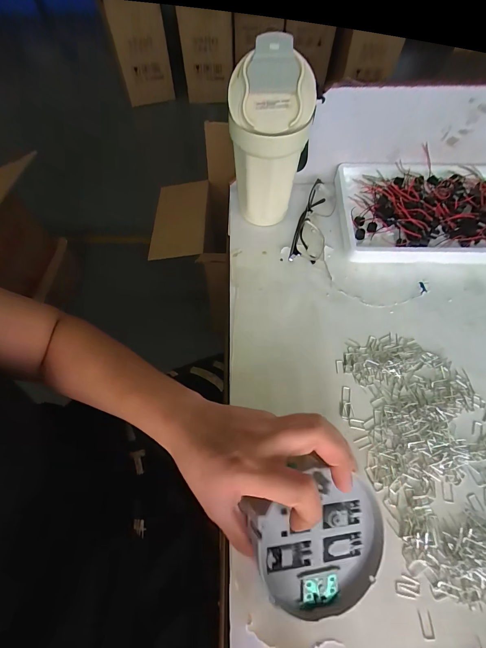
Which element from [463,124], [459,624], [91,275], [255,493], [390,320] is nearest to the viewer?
[255,493]

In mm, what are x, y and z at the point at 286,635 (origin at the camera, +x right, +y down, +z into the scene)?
(33, 236, 232)

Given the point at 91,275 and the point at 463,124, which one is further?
the point at 91,275

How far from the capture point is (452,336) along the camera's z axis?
1.153 ft

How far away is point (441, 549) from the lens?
256 mm

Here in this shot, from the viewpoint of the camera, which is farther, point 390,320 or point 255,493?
point 390,320

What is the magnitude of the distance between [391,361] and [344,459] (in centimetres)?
16.0

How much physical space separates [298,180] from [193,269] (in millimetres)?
1022

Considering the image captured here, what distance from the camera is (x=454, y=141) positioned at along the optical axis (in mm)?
419

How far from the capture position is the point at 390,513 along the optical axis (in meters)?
0.271

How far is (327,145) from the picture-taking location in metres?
0.411

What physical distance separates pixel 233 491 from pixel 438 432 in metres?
0.212

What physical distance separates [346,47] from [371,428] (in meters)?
2.794

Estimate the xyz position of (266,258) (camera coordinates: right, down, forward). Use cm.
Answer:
(3.2, -8.8, 41.0)

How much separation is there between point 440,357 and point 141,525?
0.406 m

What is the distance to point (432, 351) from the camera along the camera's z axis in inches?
13.53

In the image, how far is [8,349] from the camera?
286mm

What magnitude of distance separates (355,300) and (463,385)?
0.142m

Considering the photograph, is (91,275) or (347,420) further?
(91,275)

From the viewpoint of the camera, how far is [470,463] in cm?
28.9

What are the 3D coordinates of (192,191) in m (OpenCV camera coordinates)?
(-0.155, -0.408, 0.939)

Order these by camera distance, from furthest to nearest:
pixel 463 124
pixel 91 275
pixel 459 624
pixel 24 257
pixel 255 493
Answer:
pixel 91 275, pixel 24 257, pixel 463 124, pixel 459 624, pixel 255 493

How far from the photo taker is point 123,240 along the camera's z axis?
1363 mm
